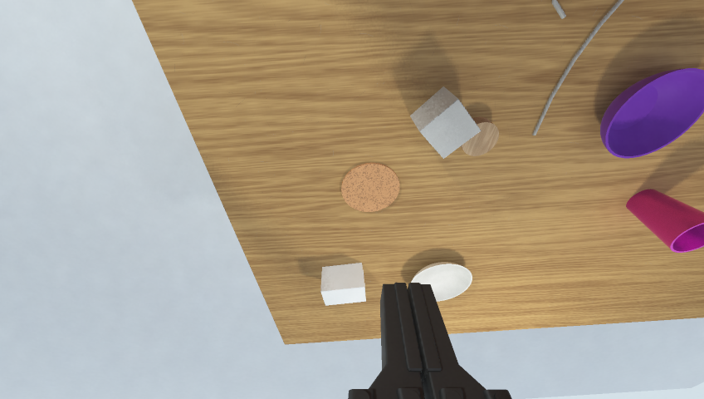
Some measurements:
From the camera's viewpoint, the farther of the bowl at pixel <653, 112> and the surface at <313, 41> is the bowl at pixel <653, 112>.
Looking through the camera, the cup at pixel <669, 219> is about 412 mm away.
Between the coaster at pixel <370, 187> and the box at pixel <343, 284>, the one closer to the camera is the coaster.
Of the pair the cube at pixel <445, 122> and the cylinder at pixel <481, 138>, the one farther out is the cylinder.
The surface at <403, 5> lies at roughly 290 mm from the camera.
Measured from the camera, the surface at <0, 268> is 1707 mm away.
